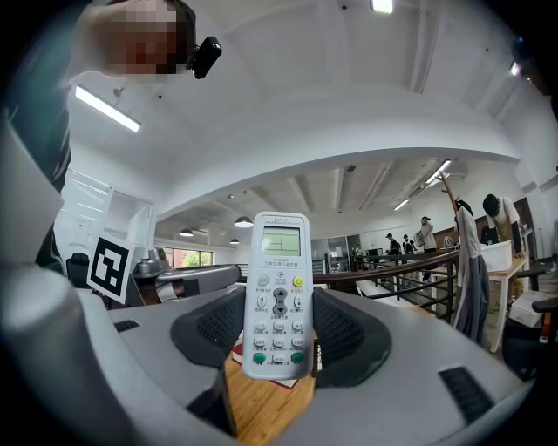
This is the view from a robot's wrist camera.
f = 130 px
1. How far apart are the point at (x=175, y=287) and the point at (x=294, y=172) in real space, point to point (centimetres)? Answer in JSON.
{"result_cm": 155.0}
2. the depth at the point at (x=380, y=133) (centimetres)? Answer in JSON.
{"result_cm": 110.6}
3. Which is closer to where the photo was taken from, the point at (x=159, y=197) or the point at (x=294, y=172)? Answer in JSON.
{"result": "point at (x=294, y=172)"}
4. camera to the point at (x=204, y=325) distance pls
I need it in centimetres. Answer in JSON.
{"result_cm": 5.5}
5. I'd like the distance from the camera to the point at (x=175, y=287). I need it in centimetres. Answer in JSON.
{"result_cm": 11.0}
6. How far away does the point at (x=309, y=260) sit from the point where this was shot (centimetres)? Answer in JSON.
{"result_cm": 10.7}
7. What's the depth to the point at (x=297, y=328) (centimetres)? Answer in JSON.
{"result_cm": 8.8}
